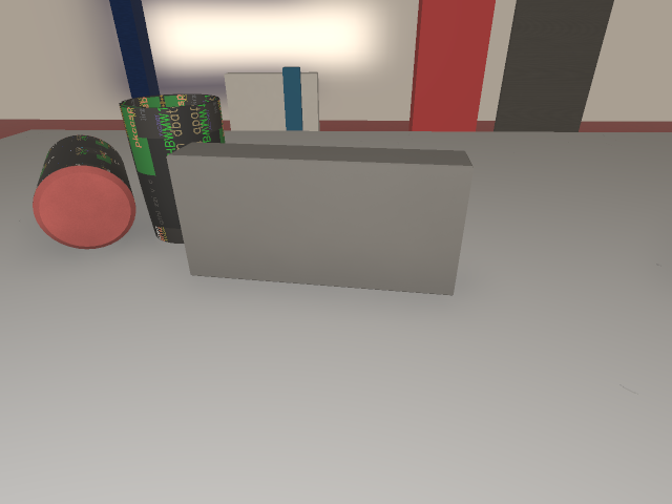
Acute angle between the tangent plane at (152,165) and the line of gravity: 1°
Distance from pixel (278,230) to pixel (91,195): 153 mm
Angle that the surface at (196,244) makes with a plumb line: 0°
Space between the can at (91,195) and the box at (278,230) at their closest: 66 mm
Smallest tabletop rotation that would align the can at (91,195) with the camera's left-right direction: 61°
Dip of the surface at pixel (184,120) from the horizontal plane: 90°
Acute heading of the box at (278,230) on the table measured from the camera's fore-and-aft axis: 81°
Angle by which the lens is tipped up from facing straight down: 62°
